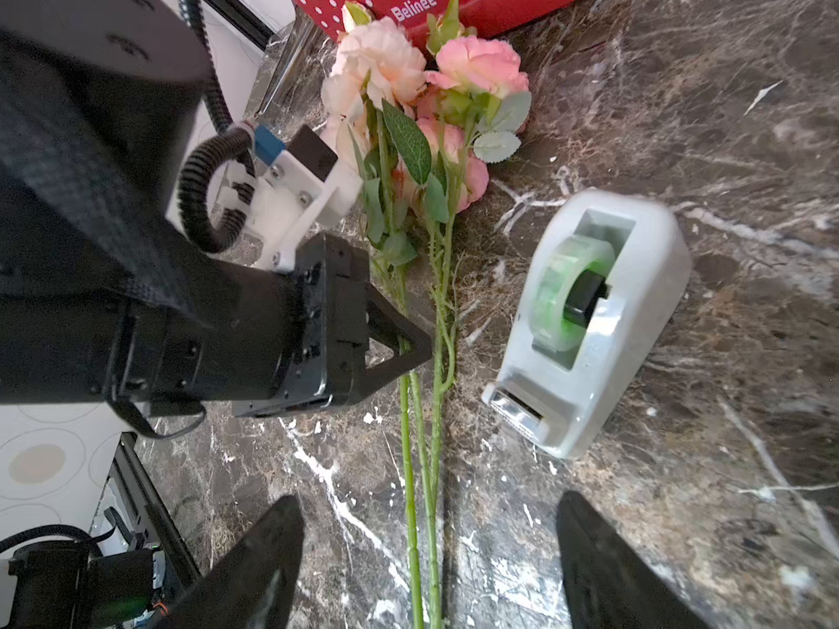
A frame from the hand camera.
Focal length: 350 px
Poking the bouquet at (x=417, y=174) so it drifts toward the tape at (x=583, y=254): left or right side, as the camera sees it? Answer in JSON.
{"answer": "left"}
If the arm carries something sideways from the bouquet at (x=417, y=174) to the tape at (x=583, y=254), which direction does it move across the picture, right or left? Answer in JSON.
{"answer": "right"}
